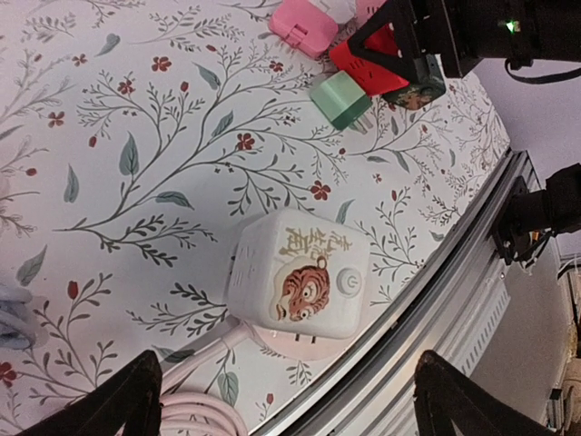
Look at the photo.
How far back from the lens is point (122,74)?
Roughly 19.9 centimetres from the viewpoint.

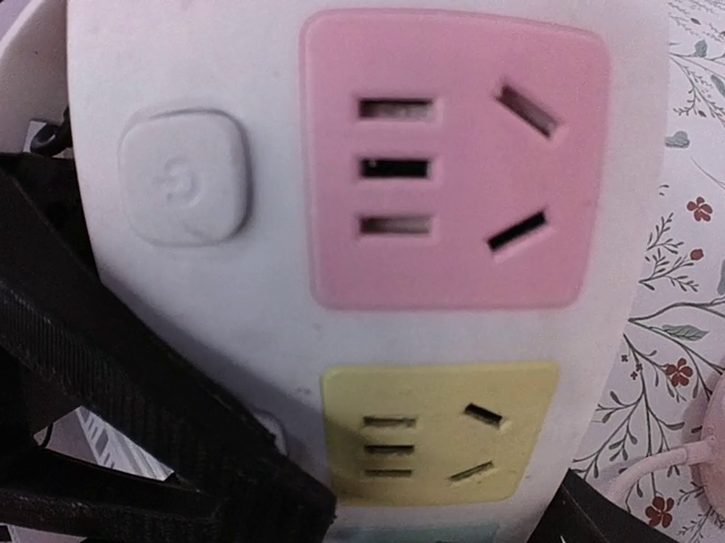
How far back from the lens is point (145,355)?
Roughly 4.3 centimetres from the viewpoint.

